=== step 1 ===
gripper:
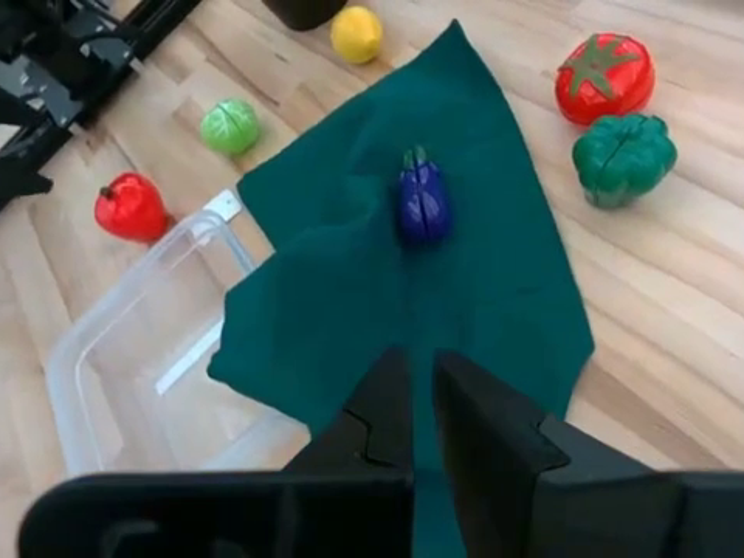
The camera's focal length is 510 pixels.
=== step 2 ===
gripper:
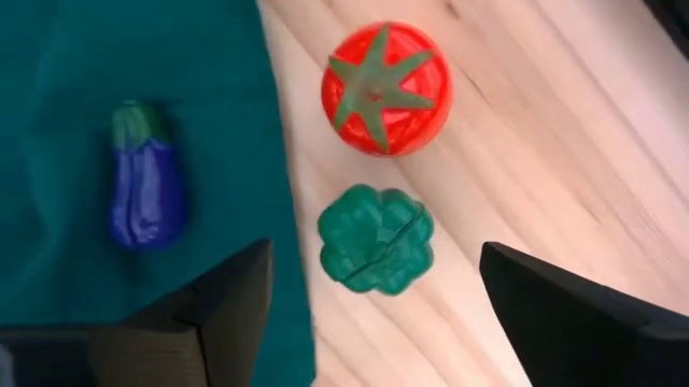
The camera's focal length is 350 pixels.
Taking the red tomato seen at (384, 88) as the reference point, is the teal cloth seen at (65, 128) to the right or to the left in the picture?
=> left
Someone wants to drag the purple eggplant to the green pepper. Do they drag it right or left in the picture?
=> right
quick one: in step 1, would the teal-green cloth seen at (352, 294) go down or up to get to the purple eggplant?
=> up
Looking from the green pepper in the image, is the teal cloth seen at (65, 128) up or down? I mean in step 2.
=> up
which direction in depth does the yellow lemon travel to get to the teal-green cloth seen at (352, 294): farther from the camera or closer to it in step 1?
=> closer
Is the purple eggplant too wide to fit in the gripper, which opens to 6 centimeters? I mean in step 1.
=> No
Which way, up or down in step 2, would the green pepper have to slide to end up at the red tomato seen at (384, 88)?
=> up
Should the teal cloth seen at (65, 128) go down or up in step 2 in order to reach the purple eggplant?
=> down
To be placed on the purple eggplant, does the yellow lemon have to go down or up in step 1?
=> down
